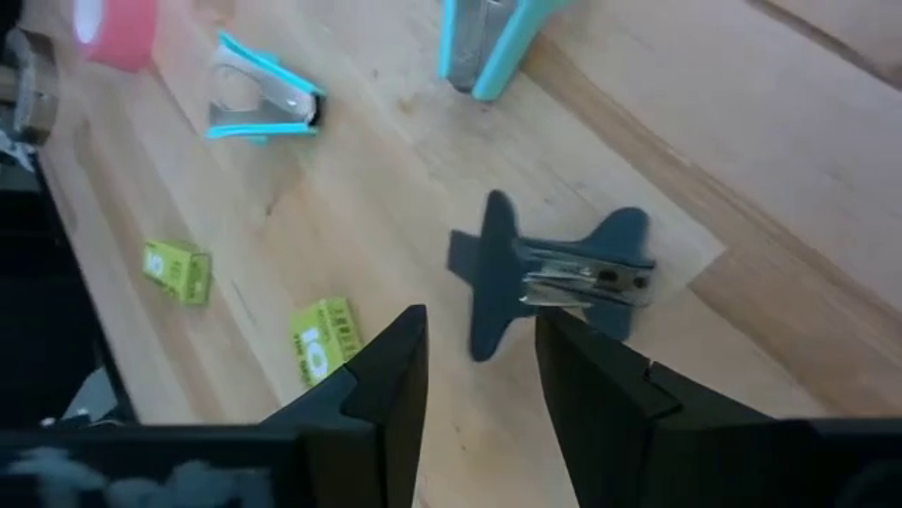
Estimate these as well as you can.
**Question:** Where is the red tape roll relative to my fingertips, in my own frame?
**Answer:** 20.7 centimetres left, 8.5 centimetres up, 20.1 centimetres forward

**Question:** Is the light blue staple remover at (489, 27) at a distance of less than 4.2 centimetres from the tips of the gripper fingers? Answer yes or no.
**Answer:** No

